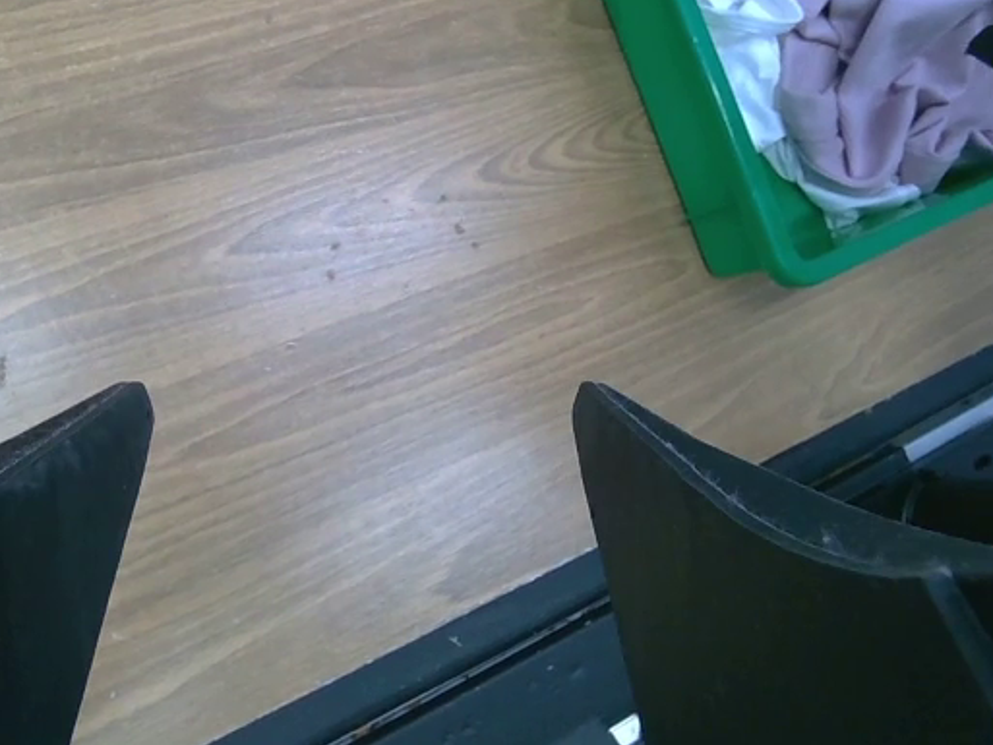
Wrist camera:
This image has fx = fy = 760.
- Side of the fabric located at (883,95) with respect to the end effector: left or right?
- Looks like right.
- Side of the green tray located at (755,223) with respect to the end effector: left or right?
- Looks like right.
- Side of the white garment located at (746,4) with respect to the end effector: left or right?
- Looks like right.
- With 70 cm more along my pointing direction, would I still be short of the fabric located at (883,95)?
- no
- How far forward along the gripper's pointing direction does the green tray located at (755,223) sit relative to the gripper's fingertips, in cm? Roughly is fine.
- 17 cm forward.
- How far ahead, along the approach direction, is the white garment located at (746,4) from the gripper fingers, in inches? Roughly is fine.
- 12 in from the fingertips.
